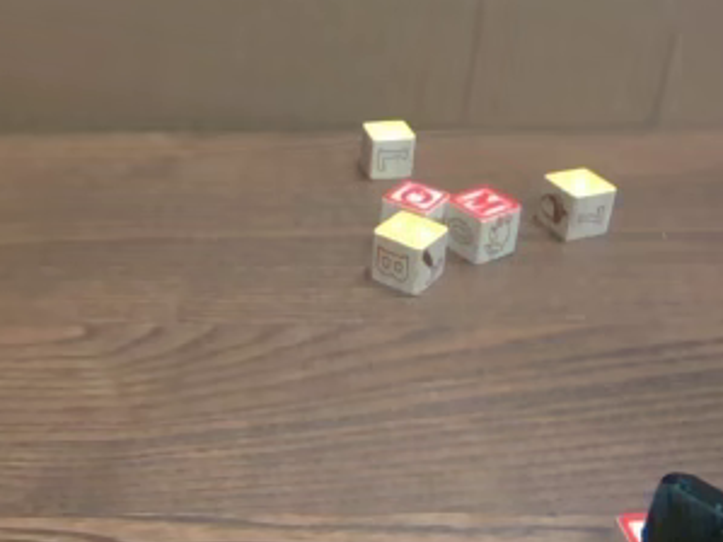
How much farther from the camera is the surface at (639, 3) than the surface at (499, 531) (cm)? Number only.
Answer: 28.9
Estimate the distance between the camera and the surface at (44, 431). Measure in cm. Number only.
Answer: 32.4
What depth would a depth sensor at the camera report for the surface at (49, 473) (cm)? Number only.
Answer: 30.5
